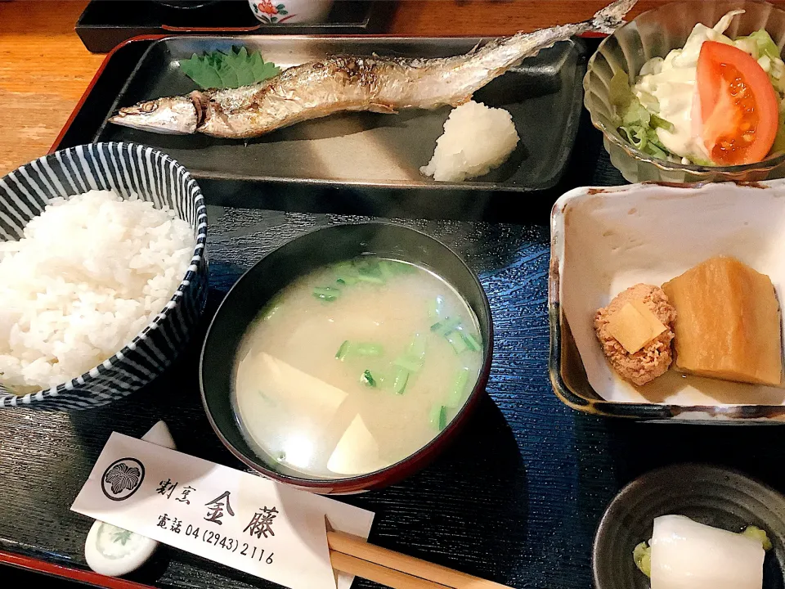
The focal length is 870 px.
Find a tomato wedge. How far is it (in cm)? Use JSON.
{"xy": [735, 105], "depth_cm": 39.6}
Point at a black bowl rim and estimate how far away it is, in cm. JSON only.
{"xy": [397, 466], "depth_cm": 30.8}
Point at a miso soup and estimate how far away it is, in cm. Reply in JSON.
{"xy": [356, 369], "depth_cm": 35.8}
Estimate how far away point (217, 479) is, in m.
0.352
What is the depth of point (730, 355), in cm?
33.3
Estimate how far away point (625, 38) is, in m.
0.435
